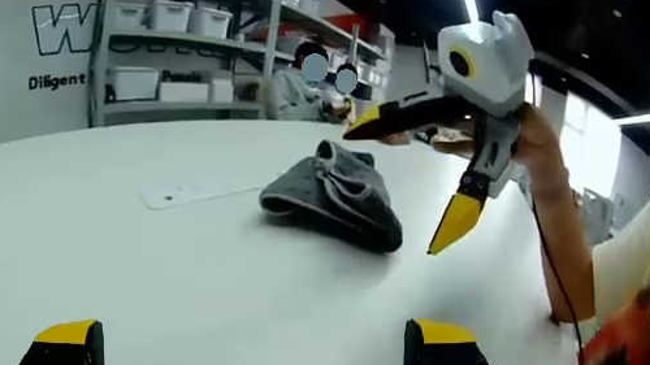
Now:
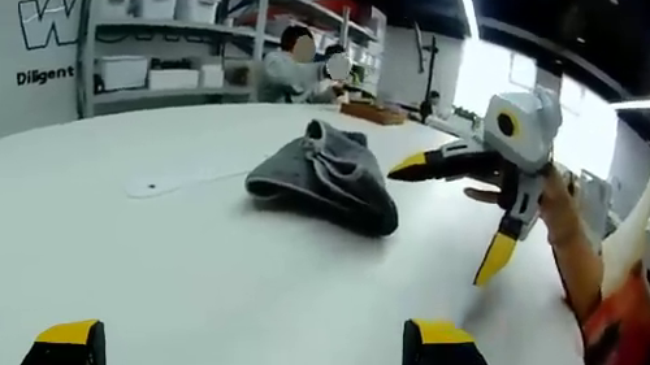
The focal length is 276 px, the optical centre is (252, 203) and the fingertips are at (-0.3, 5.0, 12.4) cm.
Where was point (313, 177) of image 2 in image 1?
[324, 195]
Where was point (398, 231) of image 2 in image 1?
[402, 248]
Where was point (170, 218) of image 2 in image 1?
[186, 230]
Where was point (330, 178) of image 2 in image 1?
[340, 197]
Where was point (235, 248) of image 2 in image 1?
[249, 261]
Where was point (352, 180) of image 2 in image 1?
[361, 199]
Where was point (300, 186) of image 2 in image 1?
[311, 203]
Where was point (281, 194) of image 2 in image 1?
[293, 210]
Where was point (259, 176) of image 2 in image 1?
[272, 192]
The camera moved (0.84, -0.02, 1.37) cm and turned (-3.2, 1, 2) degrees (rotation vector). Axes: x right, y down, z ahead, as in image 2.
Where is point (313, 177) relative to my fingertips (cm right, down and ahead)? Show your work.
In image 1: (324, 195)
Lens distortion: small
Without the rotation = (324, 195) rotated by (3.2, -1, -2) degrees = (319, 177)
Disparity in x = 319 - 313 = 6 px, too small to triangulate
Depth ≈ 32.4 cm
Right of the camera ≈ 7.4 cm
Down from the camera ≈ -3.2 cm
Offset = (right, down, depth) - fingertips = (7.4, -3.2, 32.4) - (-0.3, 5.0, 12.4) = (7.7, -8.2, 20.0) cm
Would closing now pinch that exact spot? no
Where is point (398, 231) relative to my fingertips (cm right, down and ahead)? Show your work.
In image 1: (402, 248)
Lens distortion: too large to triangulate
Depth ≈ 30.9 cm
Right of the camera ≈ 18.2 cm
Down from the camera ≈ 3.5 cm
Offset = (right, down, depth) - fingertips = (18.2, 3.5, 30.9) - (-0.3, 5.0, 12.4) = (18.5, -1.5, 18.5) cm
Would closing now pinch that exact spot? no
